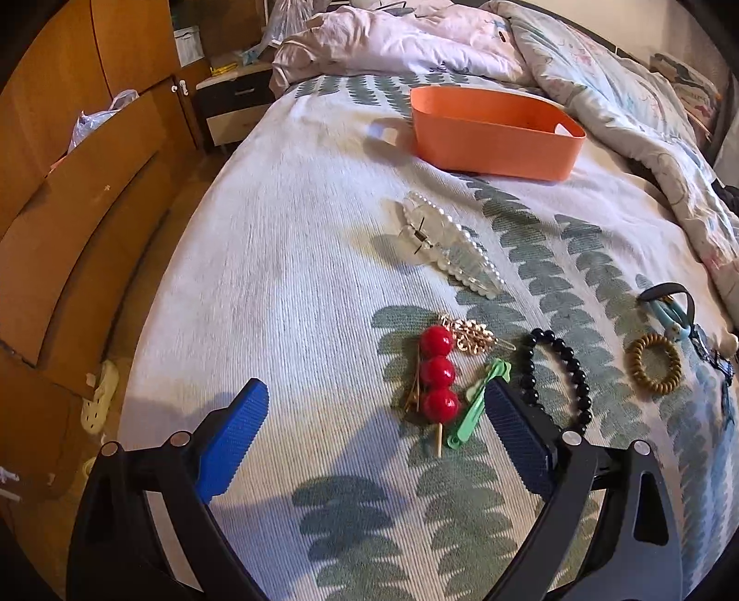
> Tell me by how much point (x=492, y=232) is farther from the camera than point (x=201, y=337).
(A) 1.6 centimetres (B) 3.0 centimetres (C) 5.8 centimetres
C
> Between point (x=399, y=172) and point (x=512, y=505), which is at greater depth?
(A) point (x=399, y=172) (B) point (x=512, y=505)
A
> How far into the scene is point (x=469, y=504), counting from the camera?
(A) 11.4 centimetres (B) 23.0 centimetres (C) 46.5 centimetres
A
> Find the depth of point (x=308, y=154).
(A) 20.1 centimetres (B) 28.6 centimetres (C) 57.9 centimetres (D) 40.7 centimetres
B
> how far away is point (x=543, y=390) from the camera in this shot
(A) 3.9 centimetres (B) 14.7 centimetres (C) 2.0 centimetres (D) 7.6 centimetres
B
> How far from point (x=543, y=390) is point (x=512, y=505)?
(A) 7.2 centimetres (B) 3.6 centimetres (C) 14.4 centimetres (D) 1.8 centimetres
A
